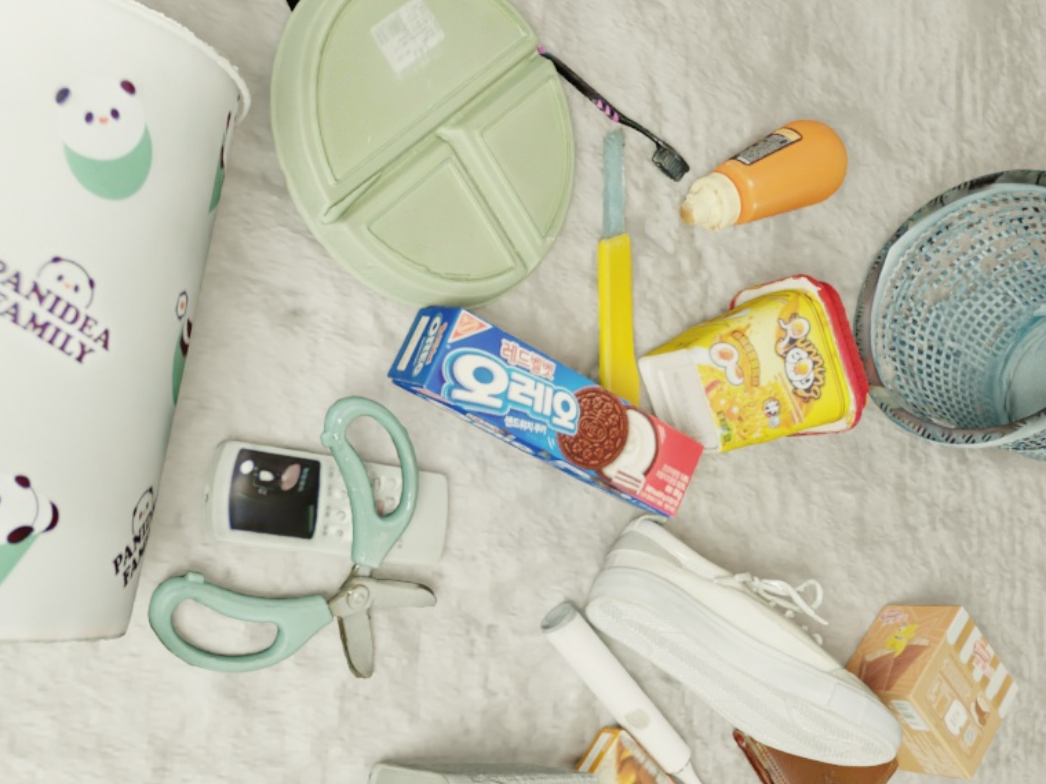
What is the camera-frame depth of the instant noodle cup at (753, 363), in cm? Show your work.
Edges: (649, 401), (854, 341)
Real size parallel to the image plane ≈ 15.1 cm
Apparent size = √((854 - 649)² + (401 - 341)²) = 214 px
Focal length ≈ 1260 px
Depth = focal length · real size / apparent size = 1260 · 15.1 / 214 = 88.9 cm
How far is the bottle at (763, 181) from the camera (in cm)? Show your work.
Edges: (683, 221), (843, 141)
Real size parallel to the image plane ≈ 13.5 cm
Apparent size = √((843 - 683)² + (221 - 141)²) = 179 px
Depth = focal length · real size / apparent size = 1260 · 13.5 / 179 = 95.0 cm
